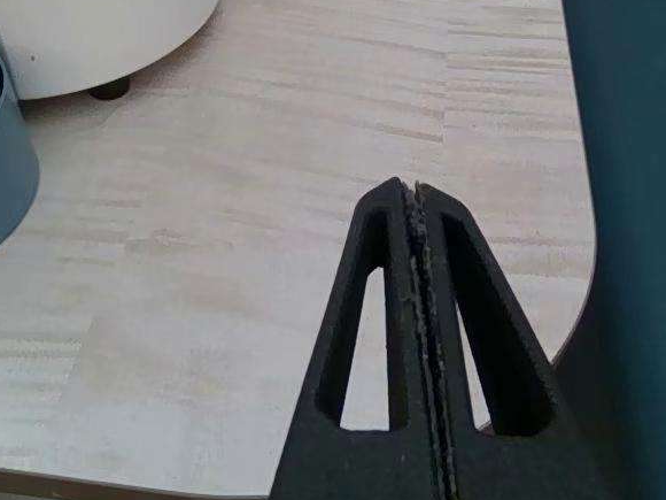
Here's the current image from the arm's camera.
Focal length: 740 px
point 543,261 vs point 161,89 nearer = point 543,261
point 155,385 vs point 246,159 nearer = point 155,385
camera depth of the desk at 316,109 (millimetres) = 356
point 562,189 depth estimate (millimetres) = 315
depth of point 132,193 (millimetres) = 323
